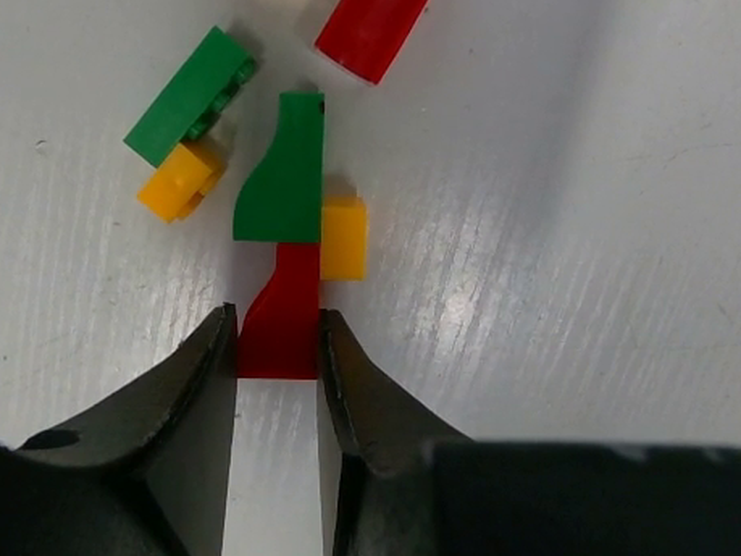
- Before I do anything, I need to know how wide the green lego at (210,80) is. (in cm)
= 1.4
- How long is the green lego at (210,80)? (in cm)
= 3.2
- how far the red lego at (372,23) from the green lego at (210,80)
(in cm)
= 3.6
